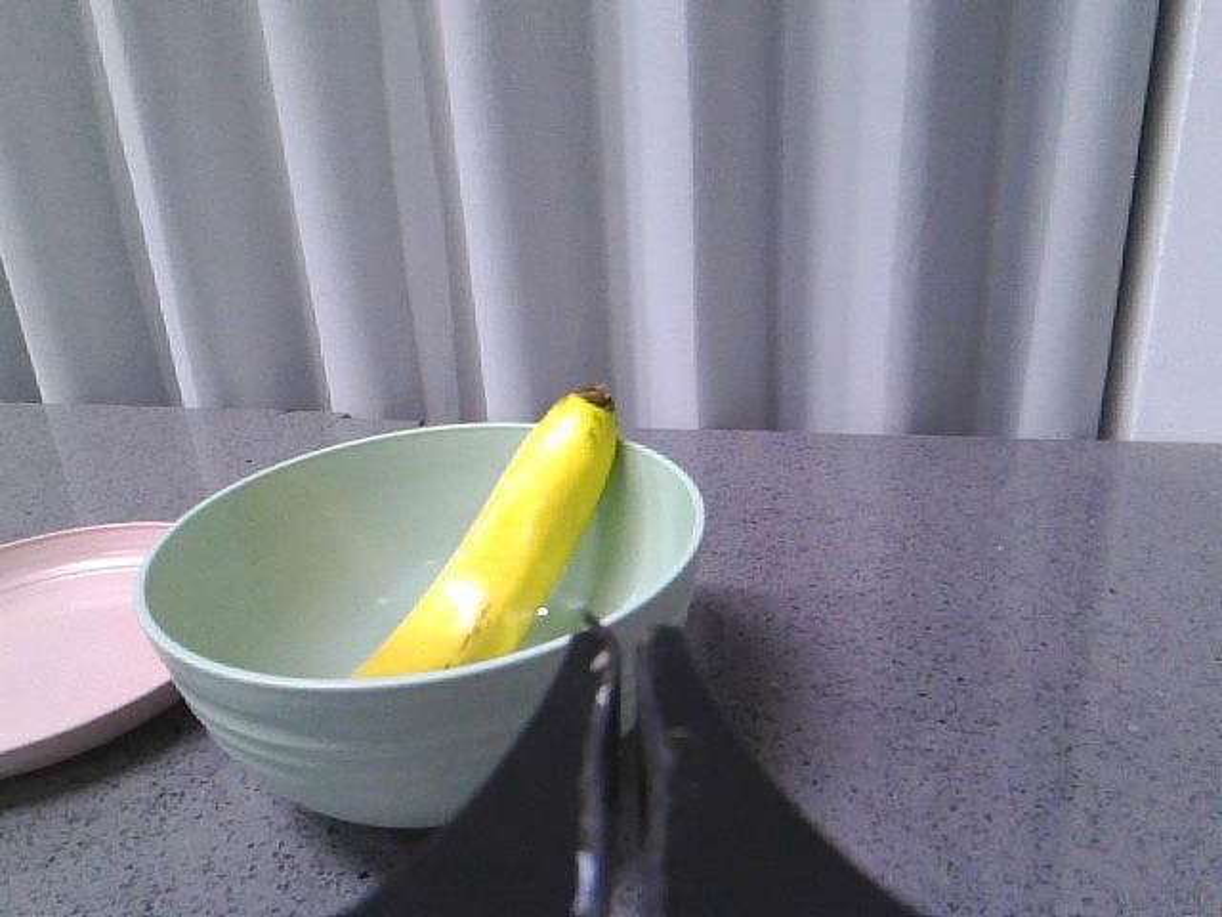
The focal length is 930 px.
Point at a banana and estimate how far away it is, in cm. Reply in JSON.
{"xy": [482, 602], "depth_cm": 34.7}
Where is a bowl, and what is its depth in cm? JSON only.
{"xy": [277, 583], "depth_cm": 38.1}
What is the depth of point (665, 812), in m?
0.076
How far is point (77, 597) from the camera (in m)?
0.478
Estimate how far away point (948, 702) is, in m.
0.379
